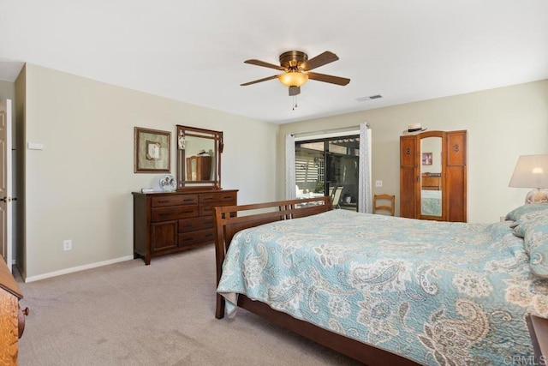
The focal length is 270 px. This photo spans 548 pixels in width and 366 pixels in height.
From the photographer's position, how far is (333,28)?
2.25 m

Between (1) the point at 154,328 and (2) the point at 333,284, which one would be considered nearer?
(2) the point at 333,284

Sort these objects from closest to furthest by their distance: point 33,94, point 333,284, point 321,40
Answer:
point 333,284, point 321,40, point 33,94

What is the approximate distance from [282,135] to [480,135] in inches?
140

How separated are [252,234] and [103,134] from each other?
272cm

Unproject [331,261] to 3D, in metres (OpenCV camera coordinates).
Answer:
(0.33, 0.44, 1.56)

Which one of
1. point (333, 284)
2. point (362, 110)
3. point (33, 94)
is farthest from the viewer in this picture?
point (362, 110)

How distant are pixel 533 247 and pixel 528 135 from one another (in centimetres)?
324

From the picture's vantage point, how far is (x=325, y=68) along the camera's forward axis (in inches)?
119

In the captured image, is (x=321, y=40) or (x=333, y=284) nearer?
(x=333, y=284)

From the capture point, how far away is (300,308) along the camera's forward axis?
5.46ft

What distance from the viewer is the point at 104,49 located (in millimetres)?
2615

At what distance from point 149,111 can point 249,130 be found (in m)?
2.02

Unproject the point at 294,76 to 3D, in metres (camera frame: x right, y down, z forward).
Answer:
(0.20, -1.04, 2.68)

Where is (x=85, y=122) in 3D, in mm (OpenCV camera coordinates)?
(-2309, -744, 3352)

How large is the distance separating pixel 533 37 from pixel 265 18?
2305 millimetres

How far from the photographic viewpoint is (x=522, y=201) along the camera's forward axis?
11.6ft

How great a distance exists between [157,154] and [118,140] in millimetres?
564

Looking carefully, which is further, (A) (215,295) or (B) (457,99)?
(B) (457,99)

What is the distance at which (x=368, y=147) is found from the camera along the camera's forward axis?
4.72 m

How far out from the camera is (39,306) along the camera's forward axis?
7.77ft

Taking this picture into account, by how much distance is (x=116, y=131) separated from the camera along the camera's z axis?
11.9 ft

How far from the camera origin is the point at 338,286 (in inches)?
59.7
